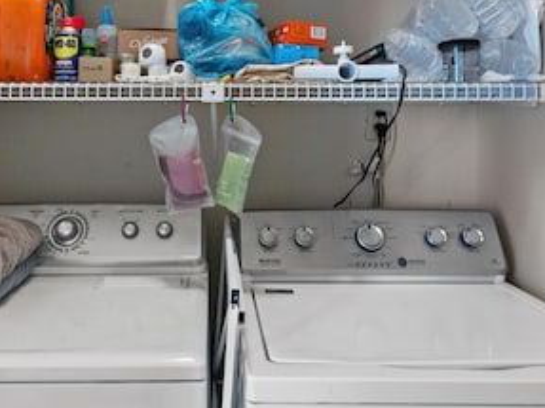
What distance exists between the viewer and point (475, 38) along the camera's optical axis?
157cm

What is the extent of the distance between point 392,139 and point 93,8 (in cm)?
110

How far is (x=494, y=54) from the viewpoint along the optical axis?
5.12 feet

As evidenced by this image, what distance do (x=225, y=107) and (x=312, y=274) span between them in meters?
0.63

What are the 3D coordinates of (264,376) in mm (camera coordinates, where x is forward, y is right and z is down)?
(979, -17, 281)

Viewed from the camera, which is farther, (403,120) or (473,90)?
(403,120)

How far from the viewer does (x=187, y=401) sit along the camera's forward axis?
105 cm

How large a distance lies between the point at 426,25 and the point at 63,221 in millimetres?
1192

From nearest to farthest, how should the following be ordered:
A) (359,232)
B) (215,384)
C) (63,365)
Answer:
(63,365) < (215,384) < (359,232)

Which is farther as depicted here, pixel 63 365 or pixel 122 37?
pixel 122 37

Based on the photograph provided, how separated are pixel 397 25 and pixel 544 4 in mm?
502

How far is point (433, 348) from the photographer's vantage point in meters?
1.18

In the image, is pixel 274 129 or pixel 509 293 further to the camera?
pixel 274 129

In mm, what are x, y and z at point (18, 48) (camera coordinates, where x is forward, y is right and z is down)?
(1415, -675, -412)

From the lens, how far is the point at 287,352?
3.60 feet

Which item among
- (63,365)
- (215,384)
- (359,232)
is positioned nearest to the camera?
(63,365)

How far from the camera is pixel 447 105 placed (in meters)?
1.95

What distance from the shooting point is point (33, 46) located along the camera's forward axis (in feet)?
4.64

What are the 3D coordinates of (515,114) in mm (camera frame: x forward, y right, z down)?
(1711, 692, -264)

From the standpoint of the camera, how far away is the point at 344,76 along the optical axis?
1.44 metres

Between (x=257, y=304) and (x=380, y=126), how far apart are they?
2.68ft

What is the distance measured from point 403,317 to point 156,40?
98 centimetres

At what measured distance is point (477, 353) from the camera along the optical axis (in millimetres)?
1149
